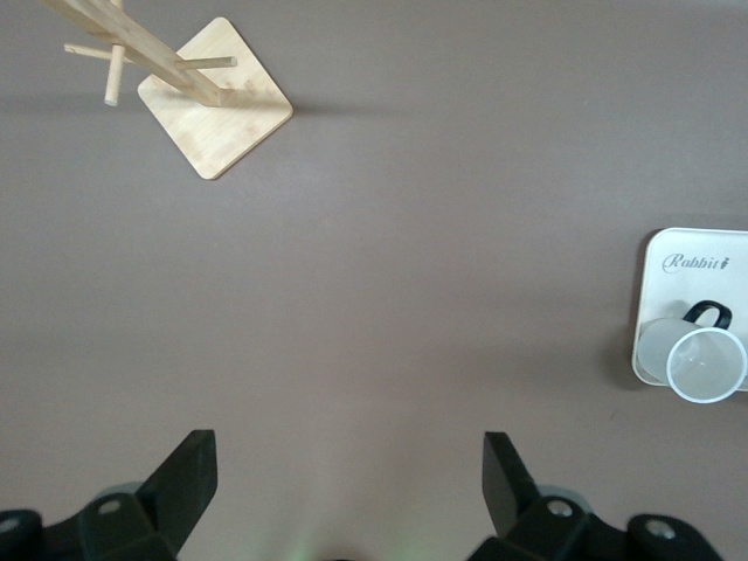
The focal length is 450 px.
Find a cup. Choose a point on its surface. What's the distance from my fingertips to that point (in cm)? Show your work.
Where the fingertips would meet: at (349, 456), depth ≈ 16.4 cm
Cup: at (694, 359), depth ≈ 61.1 cm
Ahead = object depth - fingertip depth = 61.1 - 16.4 = 44.7 cm
Right of the fingertips ≈ 44.2 cm
Down from the fingertips ≈ 3.9 cm
Straight-line distance = sqrt(ahead^2 + right^2 + down^2) = sqrt(44.7^2 + 44.2^2 + 3.9^2) = 63.0 cm
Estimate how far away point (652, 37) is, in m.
0.587
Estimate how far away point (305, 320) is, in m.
0.658
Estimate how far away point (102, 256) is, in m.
0.661
